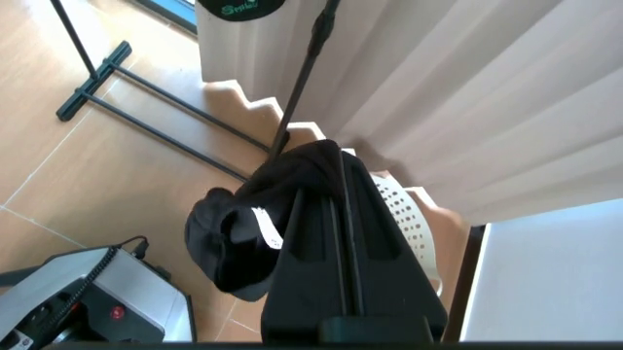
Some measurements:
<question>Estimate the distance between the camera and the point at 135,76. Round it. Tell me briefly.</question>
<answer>About 4 ft from the camera.</answer>
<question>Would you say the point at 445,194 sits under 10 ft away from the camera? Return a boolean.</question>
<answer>True</answer>
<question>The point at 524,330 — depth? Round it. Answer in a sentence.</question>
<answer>The depth is 3 ft.</answer>
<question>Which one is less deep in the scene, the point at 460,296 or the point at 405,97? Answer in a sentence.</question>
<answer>The point at 405,97 is in front.</answer>
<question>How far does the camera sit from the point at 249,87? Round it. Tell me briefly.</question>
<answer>About 4 ft.</answer>
